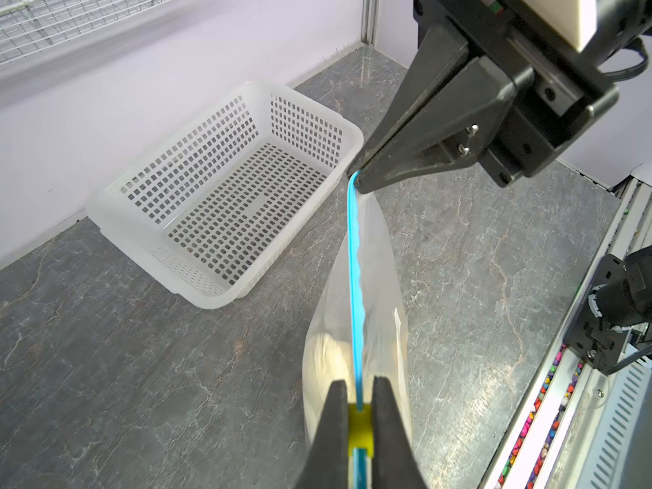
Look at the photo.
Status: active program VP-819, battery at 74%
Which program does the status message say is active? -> VP-819
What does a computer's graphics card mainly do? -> It processes and renders the images that are shown on the screen.
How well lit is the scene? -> Brightly and evenly lit
For this image, determine the depth of the slider located at <360, 427>. (in centimeters) -> 7.5
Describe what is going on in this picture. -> A black robot gripper holds up the top of a translucent bag with a blue strip while another gripper holds a yellow piece on the strip, with a white plastic basket nearby.
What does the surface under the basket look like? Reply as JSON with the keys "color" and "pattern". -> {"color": "grey", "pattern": "stone-like with veins"}
